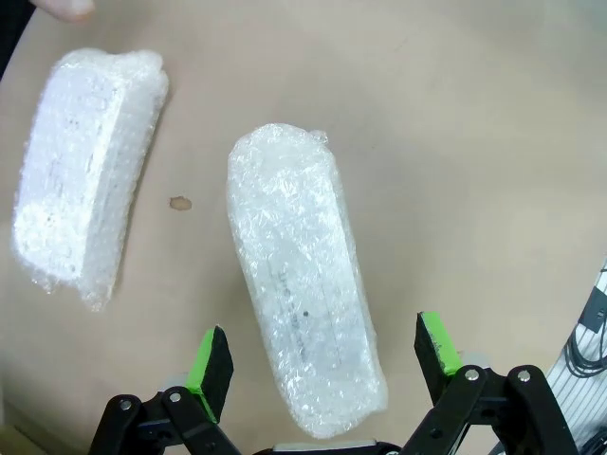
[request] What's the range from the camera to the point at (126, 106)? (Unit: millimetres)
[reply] 176 mm
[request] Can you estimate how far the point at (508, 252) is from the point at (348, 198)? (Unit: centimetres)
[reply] 13.5 cm
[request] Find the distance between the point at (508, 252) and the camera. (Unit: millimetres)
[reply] 234 mm
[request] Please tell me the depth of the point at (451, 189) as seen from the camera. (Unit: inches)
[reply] 9.0 in
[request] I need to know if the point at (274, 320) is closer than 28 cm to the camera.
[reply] yes
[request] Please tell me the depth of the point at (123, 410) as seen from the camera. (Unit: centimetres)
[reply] 8.5 cm
